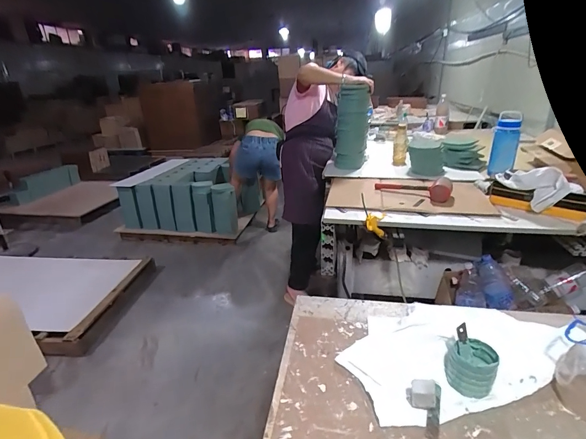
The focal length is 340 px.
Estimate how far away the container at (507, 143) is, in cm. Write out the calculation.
Endpoints: (511, 111), (499, 173)
Physical span ≈ 29.2 cm
Span in the image = √((511 − 499)² + (173 − 111)²) = 63 px
Distance from the camera = focal length × physical span / span in the image = 340 × 29.2 / 63 = 157.6 cm
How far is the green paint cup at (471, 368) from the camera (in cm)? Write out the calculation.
Endpoints: (471, 338), (471, 398)
Physical span ≈ 9.4 cm
Span in the image = 398 − 338 = 60 px
Distance from the camera = focal length × physical span / span in the image = 340 × 9.4 / 60 = 53.3 cm
